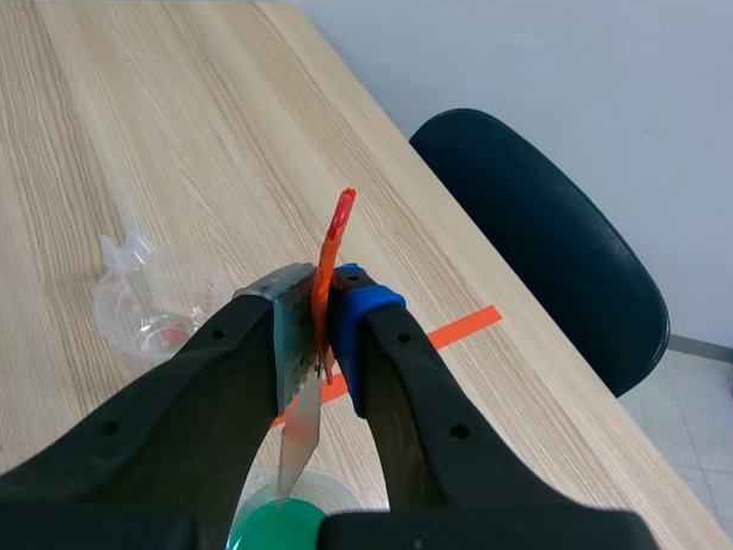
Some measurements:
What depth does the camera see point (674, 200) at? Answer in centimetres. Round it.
about 109 cm

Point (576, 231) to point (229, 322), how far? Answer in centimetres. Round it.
about 56 cm

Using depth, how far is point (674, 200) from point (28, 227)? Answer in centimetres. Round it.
about 124 cm

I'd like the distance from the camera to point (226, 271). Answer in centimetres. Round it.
about 47 cm

